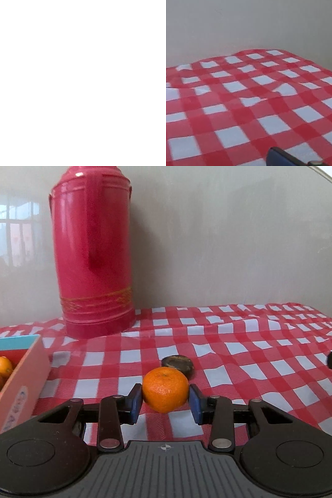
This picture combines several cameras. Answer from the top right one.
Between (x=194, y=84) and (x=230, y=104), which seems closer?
(x=230, y=104)

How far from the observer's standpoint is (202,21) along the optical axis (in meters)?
0.486

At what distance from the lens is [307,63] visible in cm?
48.6

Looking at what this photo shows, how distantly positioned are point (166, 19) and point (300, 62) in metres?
0.298

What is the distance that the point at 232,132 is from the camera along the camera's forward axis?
0.870ft

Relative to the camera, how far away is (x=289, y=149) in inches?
9.38

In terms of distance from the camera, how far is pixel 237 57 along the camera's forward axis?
51.4 centimetres

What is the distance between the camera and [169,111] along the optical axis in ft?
0.987

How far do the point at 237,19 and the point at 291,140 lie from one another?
350mm

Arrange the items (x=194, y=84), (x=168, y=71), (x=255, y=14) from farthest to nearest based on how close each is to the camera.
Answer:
(x=255, y=14)
(x=168, y=71)
(x=194, y=84)

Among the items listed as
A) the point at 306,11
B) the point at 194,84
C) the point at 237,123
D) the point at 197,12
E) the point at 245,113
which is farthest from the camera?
the point at 306,11

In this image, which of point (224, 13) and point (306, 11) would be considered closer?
point (224, 13)

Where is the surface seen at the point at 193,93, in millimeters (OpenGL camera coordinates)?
(-83, -16, -341)

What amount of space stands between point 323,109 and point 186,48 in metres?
0.319

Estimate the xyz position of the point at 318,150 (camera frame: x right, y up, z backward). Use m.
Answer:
(0.078, -0.071, -0.236)

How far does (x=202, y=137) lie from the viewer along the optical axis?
254 millimetres

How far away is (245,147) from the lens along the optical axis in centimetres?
24.1

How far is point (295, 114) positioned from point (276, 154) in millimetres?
185

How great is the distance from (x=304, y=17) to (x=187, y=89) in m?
0.416

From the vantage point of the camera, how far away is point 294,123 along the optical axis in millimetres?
284

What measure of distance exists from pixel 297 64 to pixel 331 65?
0.999ft

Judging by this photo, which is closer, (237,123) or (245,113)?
(237,123)

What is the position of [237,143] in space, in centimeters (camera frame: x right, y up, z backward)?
(-1.2, -6.6, -24.7)
